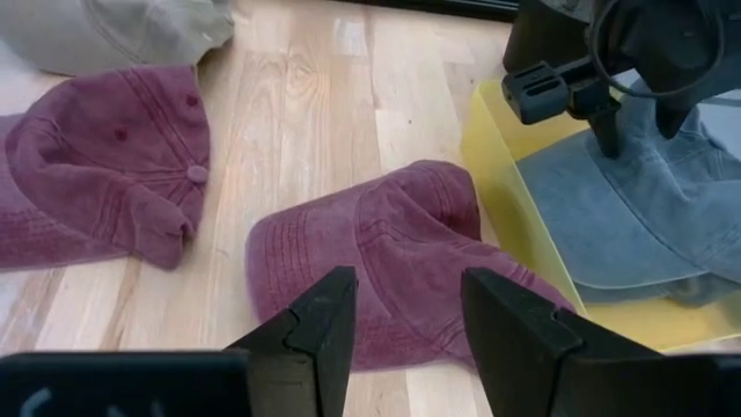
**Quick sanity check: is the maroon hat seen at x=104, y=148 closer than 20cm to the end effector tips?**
no

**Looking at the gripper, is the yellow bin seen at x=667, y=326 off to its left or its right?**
right

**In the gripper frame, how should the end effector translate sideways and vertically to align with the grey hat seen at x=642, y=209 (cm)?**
right: 20.7cm, down: 4.8cm

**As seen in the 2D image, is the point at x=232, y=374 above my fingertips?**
no

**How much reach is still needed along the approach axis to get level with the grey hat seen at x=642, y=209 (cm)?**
18.8cm

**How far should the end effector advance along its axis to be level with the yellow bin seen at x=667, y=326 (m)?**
0.162m

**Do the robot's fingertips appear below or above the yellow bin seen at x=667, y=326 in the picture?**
above

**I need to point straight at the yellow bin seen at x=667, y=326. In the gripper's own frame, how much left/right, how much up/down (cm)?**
right: 23.5cm, down: 14.3cm

